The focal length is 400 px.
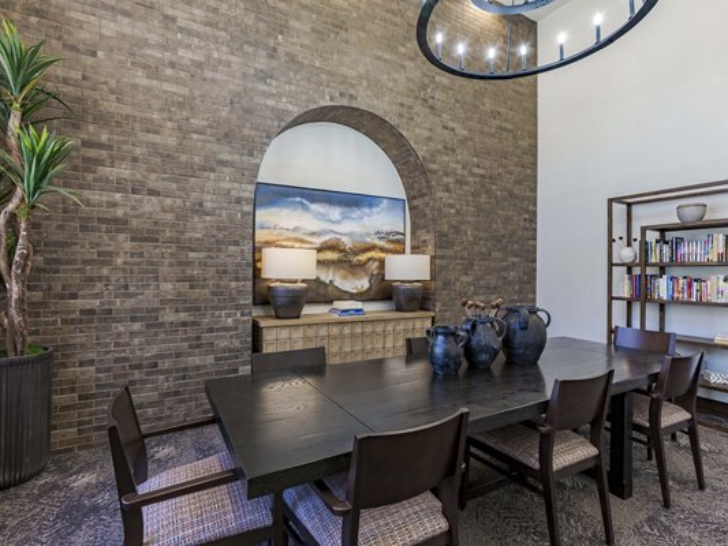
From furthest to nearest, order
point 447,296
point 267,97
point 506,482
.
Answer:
point 447,296 → point 267,97 → point 506,482

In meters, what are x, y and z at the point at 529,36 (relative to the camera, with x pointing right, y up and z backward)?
(2.20, 3.16, -5.30)

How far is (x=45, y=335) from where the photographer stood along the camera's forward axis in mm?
2748

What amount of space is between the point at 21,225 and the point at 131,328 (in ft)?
3.32

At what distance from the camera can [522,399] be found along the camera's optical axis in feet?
5.83

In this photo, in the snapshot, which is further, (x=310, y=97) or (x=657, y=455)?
(x=310, y=97)

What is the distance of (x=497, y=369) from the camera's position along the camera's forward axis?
7.45 ft

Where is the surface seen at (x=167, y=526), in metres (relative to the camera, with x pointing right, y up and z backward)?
(-0.66, -0.85, -1.33)

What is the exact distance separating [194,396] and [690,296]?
4.43 m

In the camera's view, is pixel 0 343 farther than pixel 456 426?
Yes

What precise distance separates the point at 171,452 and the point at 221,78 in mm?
2966

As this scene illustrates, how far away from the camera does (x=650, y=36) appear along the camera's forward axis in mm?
4161

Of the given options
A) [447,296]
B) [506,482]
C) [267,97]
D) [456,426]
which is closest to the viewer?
[456,426]

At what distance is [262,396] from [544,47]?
18.8 ft

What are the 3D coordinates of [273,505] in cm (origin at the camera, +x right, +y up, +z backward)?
(-31, -80, -136)

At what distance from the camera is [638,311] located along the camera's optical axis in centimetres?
431

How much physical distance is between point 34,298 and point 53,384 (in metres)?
0.62

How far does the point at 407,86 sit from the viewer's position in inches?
171

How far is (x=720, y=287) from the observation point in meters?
3.44

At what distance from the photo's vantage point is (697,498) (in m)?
2.30

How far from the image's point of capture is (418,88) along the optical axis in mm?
4402

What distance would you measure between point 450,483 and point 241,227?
8.85ft
